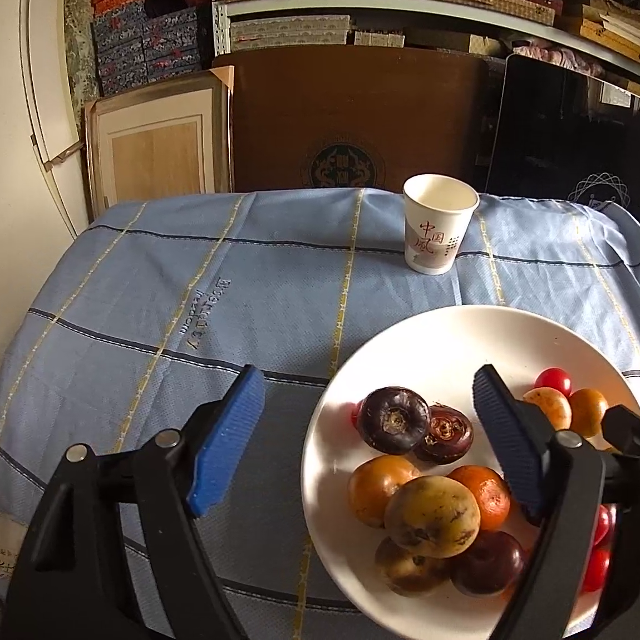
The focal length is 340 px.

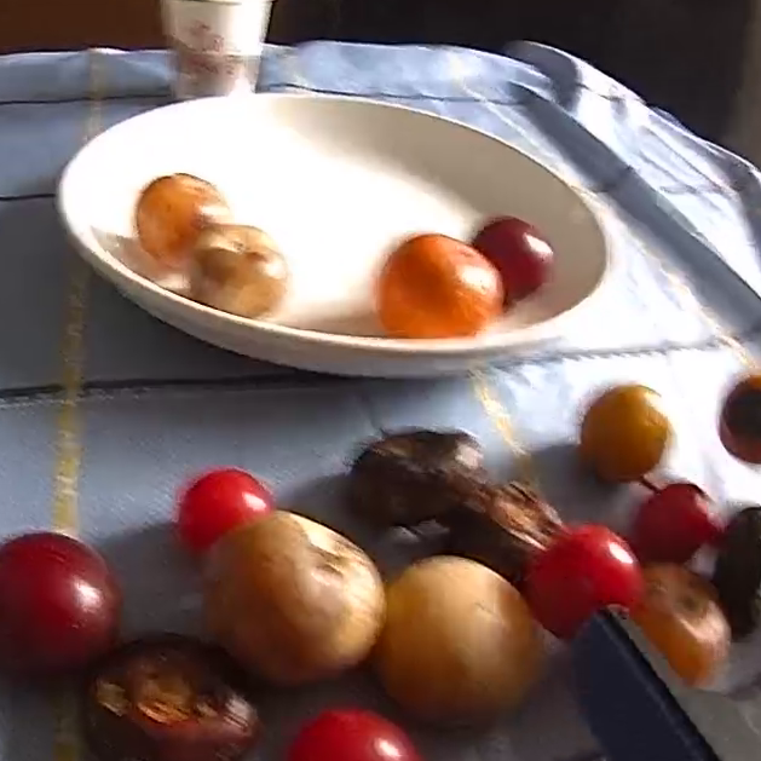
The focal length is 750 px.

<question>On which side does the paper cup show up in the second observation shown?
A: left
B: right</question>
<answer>A</answer>
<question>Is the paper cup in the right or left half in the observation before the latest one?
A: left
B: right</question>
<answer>B</answer>
